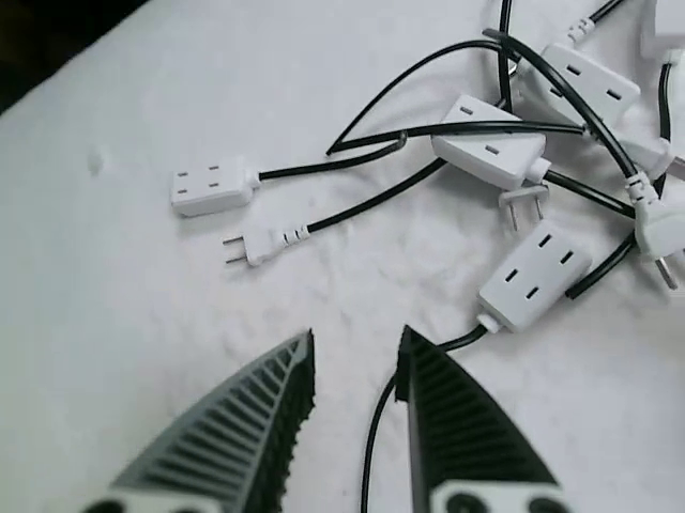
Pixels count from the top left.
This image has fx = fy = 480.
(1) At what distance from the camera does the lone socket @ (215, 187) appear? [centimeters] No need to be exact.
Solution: about 29 cm
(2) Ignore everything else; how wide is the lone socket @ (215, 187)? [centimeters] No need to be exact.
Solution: about 3 cm
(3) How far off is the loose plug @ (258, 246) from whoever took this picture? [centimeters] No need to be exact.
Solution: about 28 cm
